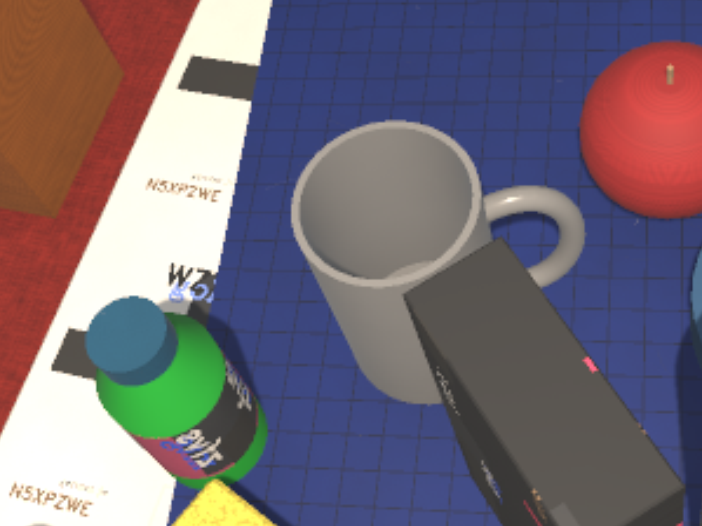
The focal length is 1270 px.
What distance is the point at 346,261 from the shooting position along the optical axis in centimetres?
52.8

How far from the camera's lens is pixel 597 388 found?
34.6cm

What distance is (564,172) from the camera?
22.73 inches

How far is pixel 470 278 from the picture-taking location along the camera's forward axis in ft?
1.212
